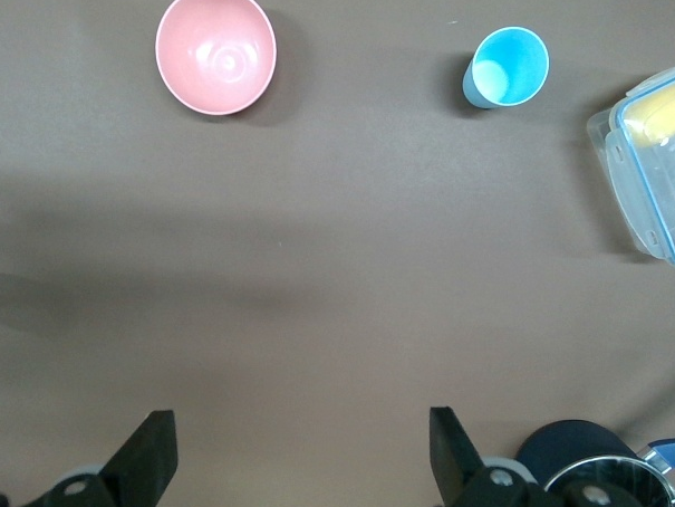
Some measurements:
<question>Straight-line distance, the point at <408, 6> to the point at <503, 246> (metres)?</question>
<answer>About 0.309 m, straight-line.</answer>
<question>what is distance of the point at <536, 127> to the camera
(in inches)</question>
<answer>It's roughly 20.5 in from the lens.</answer>
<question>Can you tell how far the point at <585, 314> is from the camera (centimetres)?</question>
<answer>I'd say 55.7 cm.</answer>
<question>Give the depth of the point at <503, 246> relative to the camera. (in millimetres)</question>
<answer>546 mm from the camera.</answer>
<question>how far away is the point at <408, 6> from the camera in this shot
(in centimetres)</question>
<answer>It's roughly 50.2 cm from the lens.</answer>
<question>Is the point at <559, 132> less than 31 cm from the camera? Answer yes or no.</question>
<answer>no</answer>
